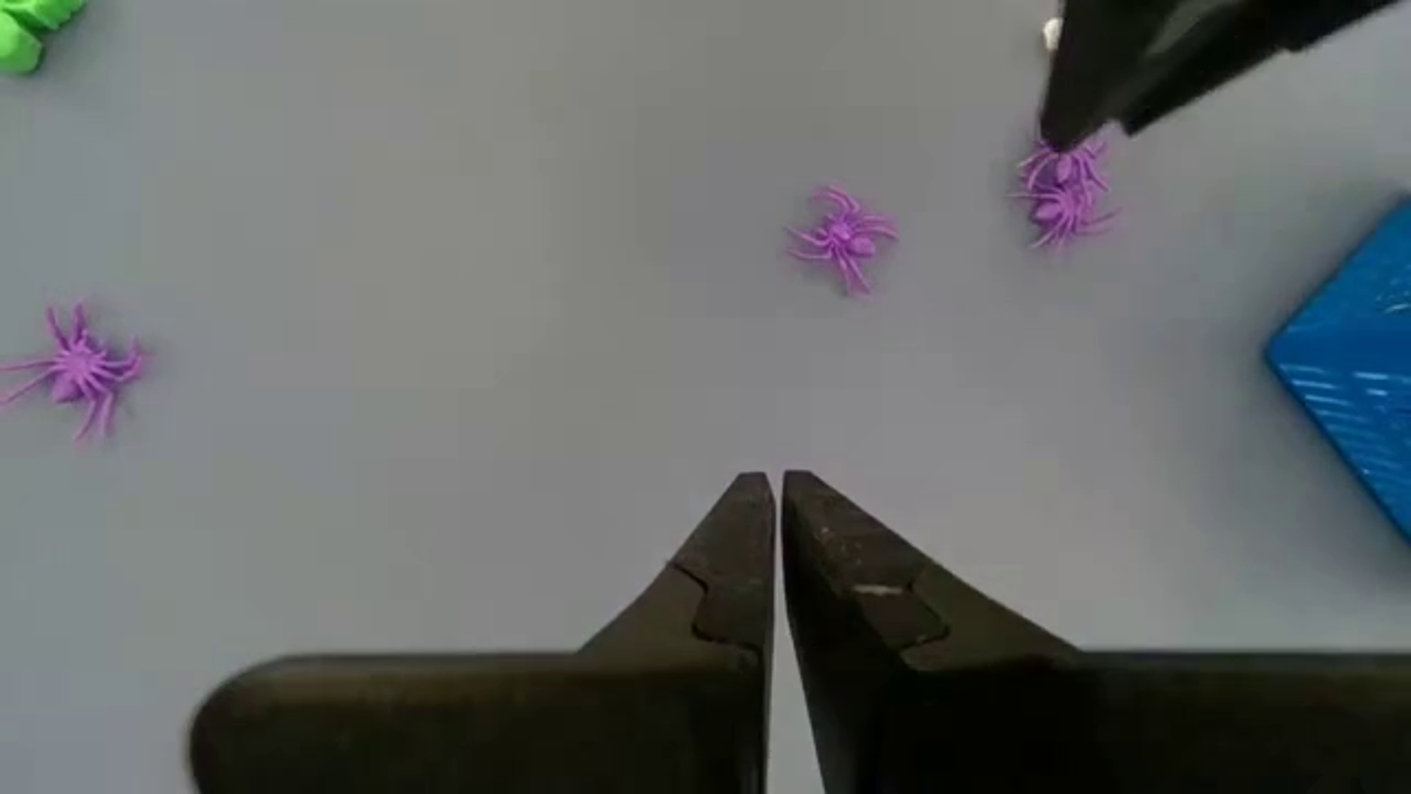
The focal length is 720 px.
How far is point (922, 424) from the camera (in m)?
0.220
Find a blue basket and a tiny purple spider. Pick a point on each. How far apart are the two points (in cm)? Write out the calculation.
Blue basket: at (1339, 351), depth ≈ 21.2 cm
Tiny purple spider: at (841, 243), depth ≈ 21.3 cm
Offset in the image plane ≈ 15.3 cm
Depth offset = 21.3 - 21.2 = 0.1 cm
Total distance = sqrt(offset in the image plane^2 + depth offset^2) = sqrt(15.3^2 + 0.1^2) = 15.3 cm
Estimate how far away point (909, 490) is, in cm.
21.9
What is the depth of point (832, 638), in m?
0.077
